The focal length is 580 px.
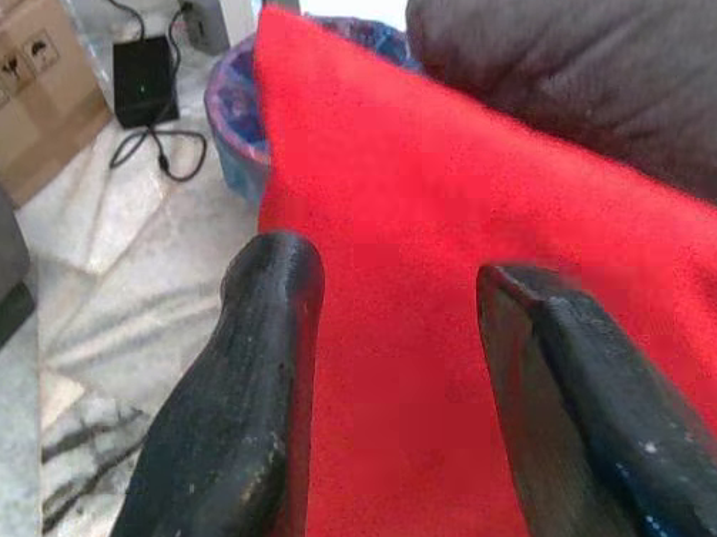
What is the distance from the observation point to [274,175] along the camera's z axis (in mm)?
271

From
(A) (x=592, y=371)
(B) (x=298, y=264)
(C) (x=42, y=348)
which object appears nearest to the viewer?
(A) (x=592, y=371)

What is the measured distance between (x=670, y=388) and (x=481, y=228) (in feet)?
0.52

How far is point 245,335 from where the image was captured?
6.8cm

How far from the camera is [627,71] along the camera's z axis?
0.24 meters

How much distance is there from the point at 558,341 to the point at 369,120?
19.9 centimetres

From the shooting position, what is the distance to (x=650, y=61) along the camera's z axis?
0.771 ft

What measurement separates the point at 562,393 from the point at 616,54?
21.7 cm

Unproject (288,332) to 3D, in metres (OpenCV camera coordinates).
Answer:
(-0.009, 0.008, 0.070)

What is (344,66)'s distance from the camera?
272 mm

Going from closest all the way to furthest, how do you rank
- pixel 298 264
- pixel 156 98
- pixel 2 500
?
1. pixel 298 264
2. pixel 2 500
3. pixel 156 98

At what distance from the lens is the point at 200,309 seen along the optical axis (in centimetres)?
77.7

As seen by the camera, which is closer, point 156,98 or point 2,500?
point 2,500

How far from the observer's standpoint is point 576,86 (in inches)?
9.70

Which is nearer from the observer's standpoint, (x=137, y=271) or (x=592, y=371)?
(x=592, y=371)

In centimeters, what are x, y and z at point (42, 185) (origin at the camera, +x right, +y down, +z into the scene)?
(-48.7, -12.7, 87.8)

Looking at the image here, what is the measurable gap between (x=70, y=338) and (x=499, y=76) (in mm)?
683

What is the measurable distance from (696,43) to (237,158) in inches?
17.73

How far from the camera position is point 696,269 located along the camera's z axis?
17.6 centimetres

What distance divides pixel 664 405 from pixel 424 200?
0.581 ft

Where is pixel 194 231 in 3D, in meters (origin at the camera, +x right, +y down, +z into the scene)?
(-0.241, -0.055, 0.846)

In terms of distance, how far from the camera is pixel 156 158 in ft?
3.01

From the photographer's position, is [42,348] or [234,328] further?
[42,348]
